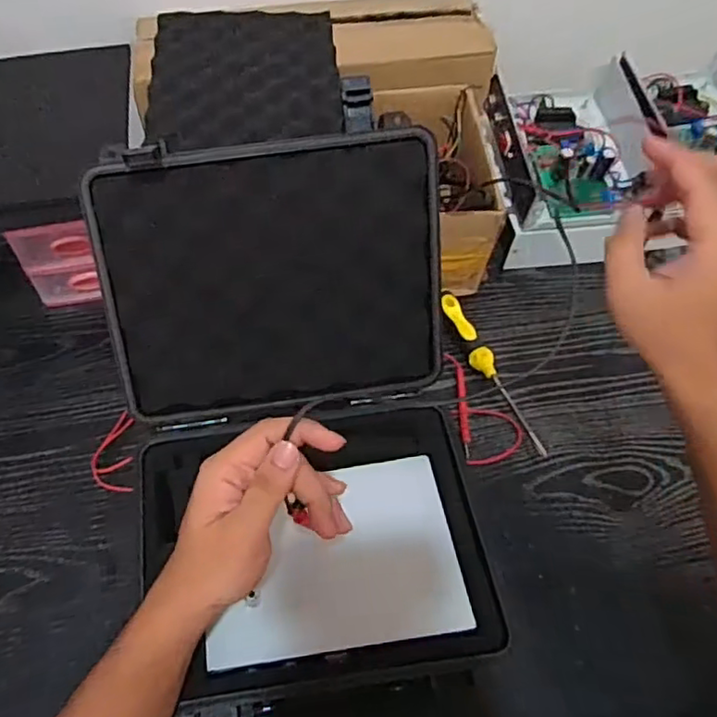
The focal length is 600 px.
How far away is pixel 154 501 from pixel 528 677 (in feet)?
1.170

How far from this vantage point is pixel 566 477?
2.040 feet

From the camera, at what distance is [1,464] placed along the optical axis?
57.5 cm

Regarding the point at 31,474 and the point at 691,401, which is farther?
the point at 31,474

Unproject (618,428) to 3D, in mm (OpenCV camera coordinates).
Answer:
(251, 71, 630)

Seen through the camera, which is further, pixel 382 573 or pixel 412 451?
pixel 412 451

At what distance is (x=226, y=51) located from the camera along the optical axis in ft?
2.113

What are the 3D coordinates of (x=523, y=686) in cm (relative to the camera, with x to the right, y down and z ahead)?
(13.9, 28.5, 53.3)

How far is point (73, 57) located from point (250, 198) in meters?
0.297

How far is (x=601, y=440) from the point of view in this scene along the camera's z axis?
0.631 metres

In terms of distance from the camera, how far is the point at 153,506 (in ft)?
1.584

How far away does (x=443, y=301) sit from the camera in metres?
0.699

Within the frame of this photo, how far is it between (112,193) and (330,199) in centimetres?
17.1

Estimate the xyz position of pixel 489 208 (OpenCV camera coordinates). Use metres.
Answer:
(0.128, -0.150, 0.637)

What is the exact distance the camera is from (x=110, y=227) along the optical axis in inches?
18.13

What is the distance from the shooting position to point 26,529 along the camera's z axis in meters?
0.545

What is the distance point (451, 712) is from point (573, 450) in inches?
10.78

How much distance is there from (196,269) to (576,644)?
457 millimetres

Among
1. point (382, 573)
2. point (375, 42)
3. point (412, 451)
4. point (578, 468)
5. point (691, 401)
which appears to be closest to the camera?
point (691, 401)

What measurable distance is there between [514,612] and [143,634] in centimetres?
34.8

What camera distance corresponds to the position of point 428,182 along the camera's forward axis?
19.61 inches

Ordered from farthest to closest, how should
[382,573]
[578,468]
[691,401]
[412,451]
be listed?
[578,468], [412,451], [382,573], [691,401]
